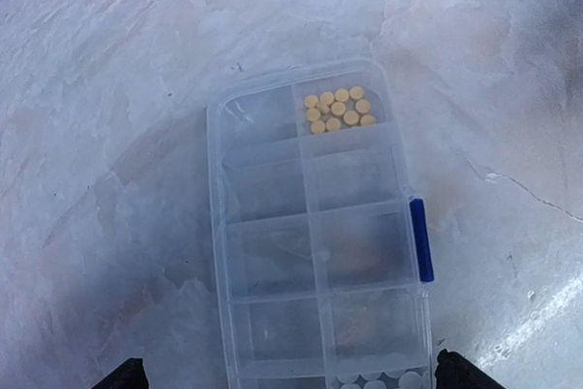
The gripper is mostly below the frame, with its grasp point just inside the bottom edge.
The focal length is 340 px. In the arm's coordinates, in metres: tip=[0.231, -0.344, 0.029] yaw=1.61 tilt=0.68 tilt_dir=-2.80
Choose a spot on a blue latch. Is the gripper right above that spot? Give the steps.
Blue latch: at (419, 239)
Where the gripper would land: (306, 360)
Gap right in the picture ≈ 0.042 m
Gap up in the picture ≈ 0.042 m
Picture right, in the arm's axes = (cos(yaw), sin(yaw)) = (cos(1.61), sin(1.61)) = (-0.039, 0.999)
Picture up, in the arm's axes = (-sin(yaw), cos(yaw)) = (-0.999, -0.039)
Move = gap right × picture right + gap up × picture up = 0.042 × (-0.039, 0.999) + 0.042 × (-0.999, -0.039) = (-0.044, 0.040) m
Target = tip + move = (0.231, -0.344) + (-0.044, 0.040) = (0.187, -0.304) m
Distance to move = √((-0.044)² + 0.040²) = 0.059 m
Lined up (within 0.02 m)? 0.059 ≥ 0.02, so no
